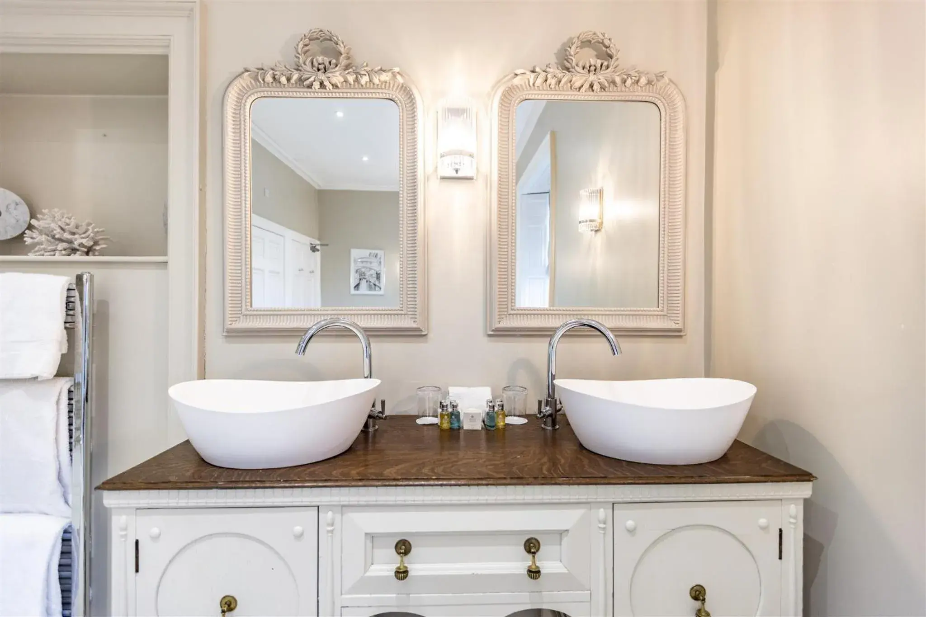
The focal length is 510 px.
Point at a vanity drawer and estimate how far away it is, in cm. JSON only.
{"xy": [465, 549], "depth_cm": 110.6}
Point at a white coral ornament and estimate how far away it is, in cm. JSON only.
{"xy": [64, 235], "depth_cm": 157.9}
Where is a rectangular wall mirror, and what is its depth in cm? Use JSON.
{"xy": [586, 196], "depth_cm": 162.8}
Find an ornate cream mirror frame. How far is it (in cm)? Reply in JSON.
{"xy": [670, 189], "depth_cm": 163.0}
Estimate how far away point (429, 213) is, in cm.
161.6
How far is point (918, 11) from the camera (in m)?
1.022
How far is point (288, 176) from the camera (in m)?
1.608
